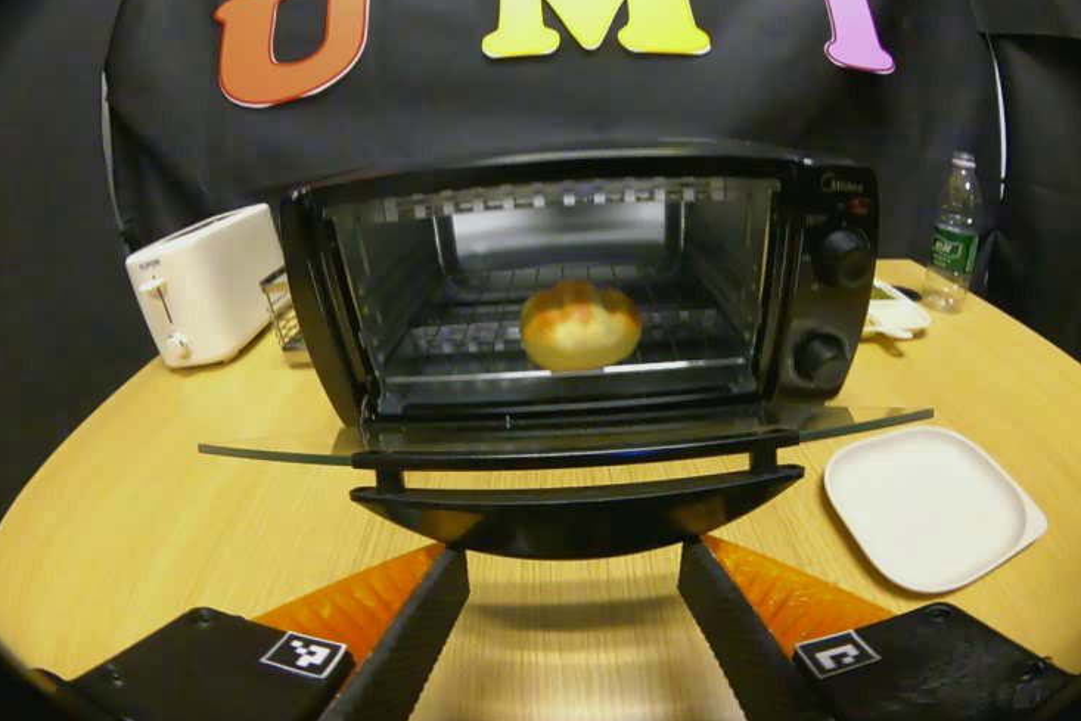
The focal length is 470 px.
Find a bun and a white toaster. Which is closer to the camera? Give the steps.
Bun: pixel (577, 317), depth ~ 26.5 cm
White toaster: pixel (196, 273), depth ~ 35.0 cm
Compare the depths: 26.5 < 35.0
Closer: bun
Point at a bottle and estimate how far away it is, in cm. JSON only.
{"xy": [957, 226], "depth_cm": 37.4}
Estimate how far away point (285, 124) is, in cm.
51.3
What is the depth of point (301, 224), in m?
0.211
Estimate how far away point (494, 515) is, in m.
0.113
